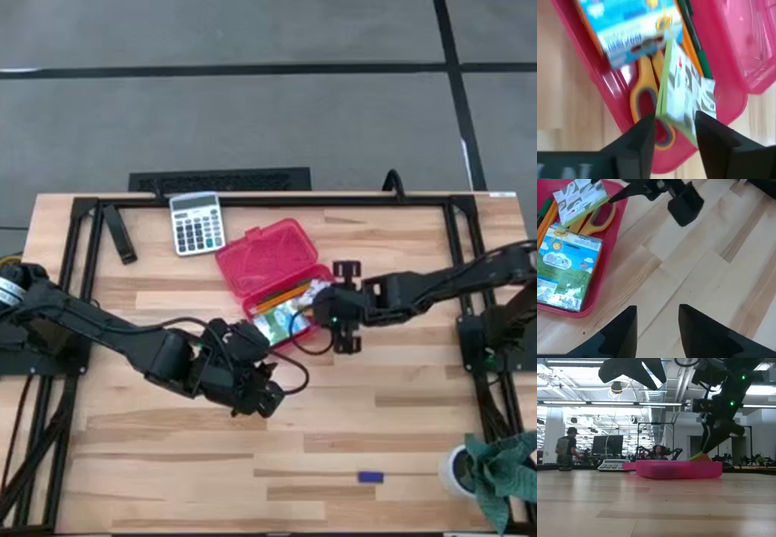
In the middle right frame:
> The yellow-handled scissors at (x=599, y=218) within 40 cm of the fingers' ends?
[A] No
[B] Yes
[B] Yes
